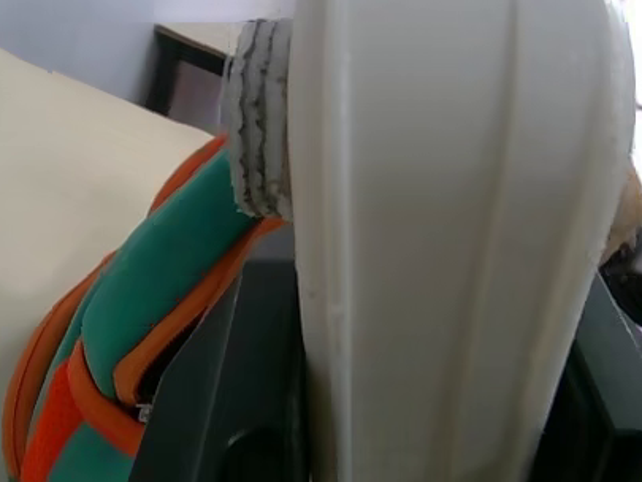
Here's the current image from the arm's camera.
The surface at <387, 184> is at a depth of 0.053 meters.
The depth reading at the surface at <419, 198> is 0.053 meters.
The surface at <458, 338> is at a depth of 0.055 meters.
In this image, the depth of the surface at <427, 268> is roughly 0.054 meters.
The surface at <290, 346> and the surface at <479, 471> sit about 0.022 meters from each other.
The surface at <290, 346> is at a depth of 0.063 meters.
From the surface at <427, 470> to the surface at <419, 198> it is 0.028 meters.
